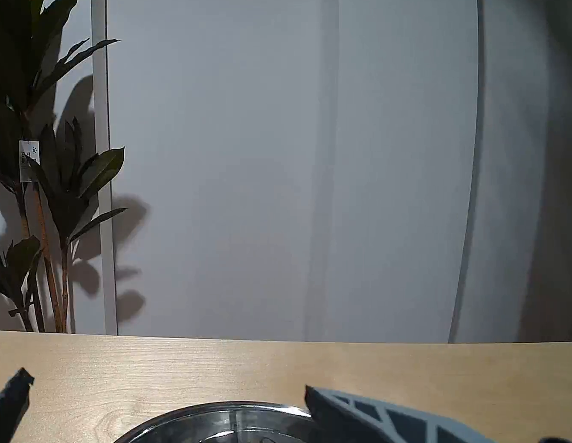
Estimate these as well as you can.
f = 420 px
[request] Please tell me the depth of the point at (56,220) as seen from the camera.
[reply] Approximately 1233 millimetres.
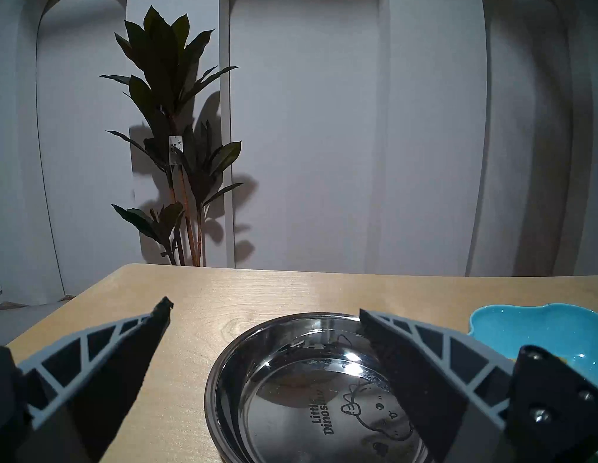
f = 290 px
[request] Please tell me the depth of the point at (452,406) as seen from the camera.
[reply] Approximately 69 millimetres.
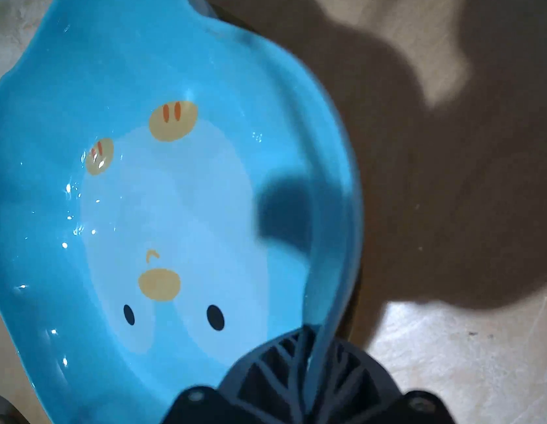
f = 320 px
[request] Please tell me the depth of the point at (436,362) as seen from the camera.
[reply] Approximately 123 millimetres.
